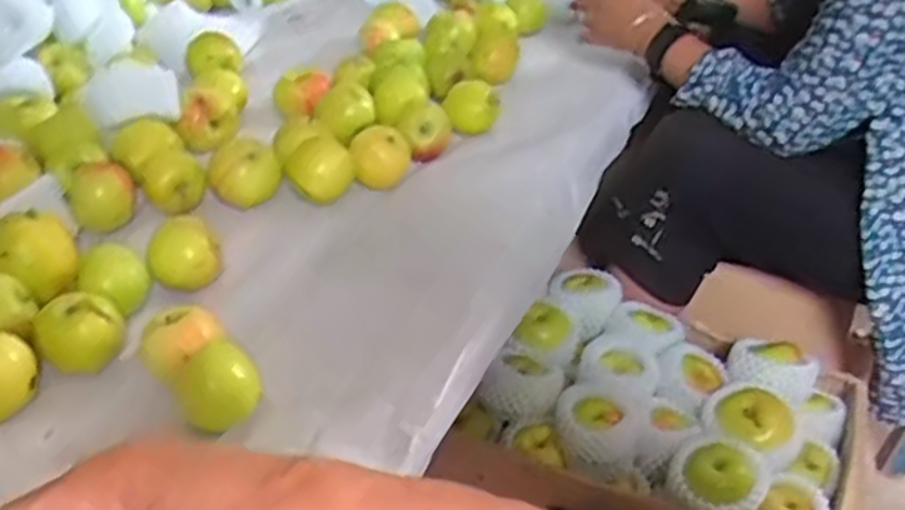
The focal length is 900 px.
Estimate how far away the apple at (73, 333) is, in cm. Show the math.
Edges: (33, 333), (125, 333)
Physical size ≈ 6.9 cm
Size in the image = 125 - 33 = 92 px
Depth = focal length × physical size / size in the image = 900 × 6.9 / 92 = 67.5 cm
